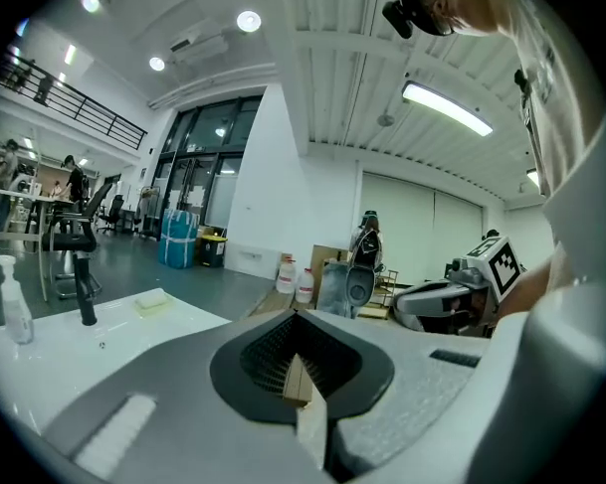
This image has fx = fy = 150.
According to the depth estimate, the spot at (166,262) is 6.3 feet from the camera.
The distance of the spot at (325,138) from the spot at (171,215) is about 9.8 feet.
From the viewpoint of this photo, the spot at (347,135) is 7.3 feet away.
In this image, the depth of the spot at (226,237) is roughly 9.5 feet.
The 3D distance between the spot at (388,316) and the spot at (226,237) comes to 11.1 feet.
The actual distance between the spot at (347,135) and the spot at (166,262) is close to 12.3 feet.
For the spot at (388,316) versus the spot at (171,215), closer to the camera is the spot at (171,215).
